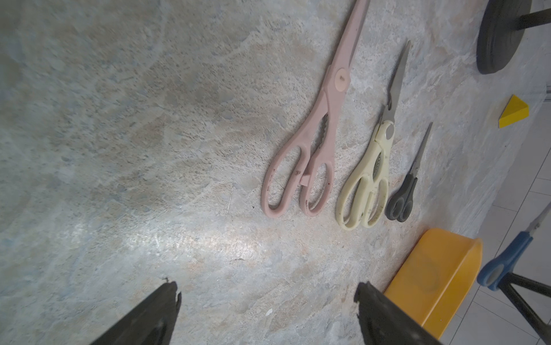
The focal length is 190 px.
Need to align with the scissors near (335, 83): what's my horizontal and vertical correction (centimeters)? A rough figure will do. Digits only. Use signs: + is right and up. (+6, +8)
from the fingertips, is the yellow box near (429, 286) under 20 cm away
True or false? false
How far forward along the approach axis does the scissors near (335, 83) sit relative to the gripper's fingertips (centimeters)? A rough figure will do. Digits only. 11
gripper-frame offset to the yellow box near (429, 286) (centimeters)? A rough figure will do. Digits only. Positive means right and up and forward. (+26, -19, +14)
